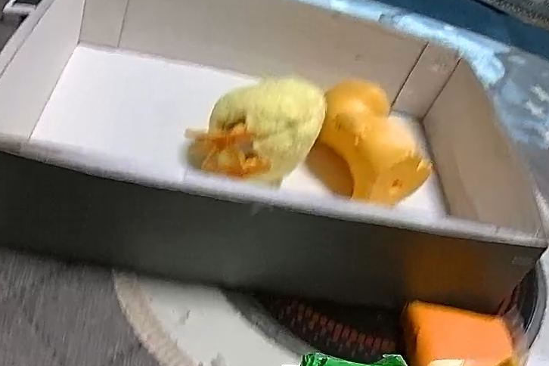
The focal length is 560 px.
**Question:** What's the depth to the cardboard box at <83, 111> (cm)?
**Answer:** The camera is 30.2 centimetres from the cardboard box at <83, 111>.

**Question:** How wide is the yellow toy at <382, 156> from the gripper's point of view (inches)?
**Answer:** Just about 1.6 inches.

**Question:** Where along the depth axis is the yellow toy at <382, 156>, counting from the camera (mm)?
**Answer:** It's 305 millimetres away.

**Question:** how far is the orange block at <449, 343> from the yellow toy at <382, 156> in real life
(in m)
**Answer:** About 0.108 metres, straight-line.

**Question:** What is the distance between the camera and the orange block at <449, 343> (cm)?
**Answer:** I'd estimate 27.0 centimetres.

